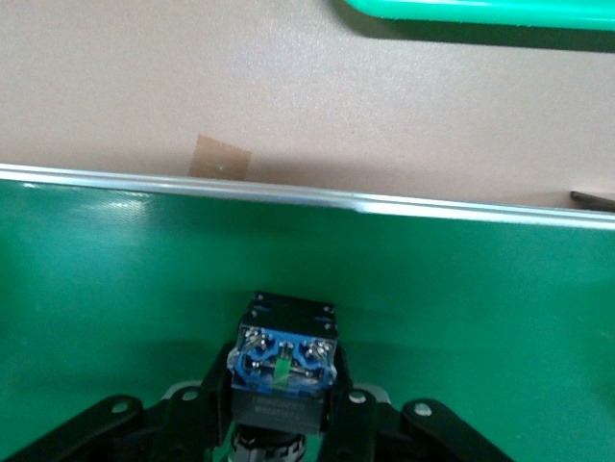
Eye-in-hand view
Query: Depth of point (567, 93) from the viewer? Answer in inches. Digits only.
Result: 7.2
Query: Depth of point (91, 387) from the viewer? Answer in inches. Digits only.
Result: 6.4
Query: Depth of point (27, 317) from the viewer? Answer in inches. Digits only.
Result: 6.1
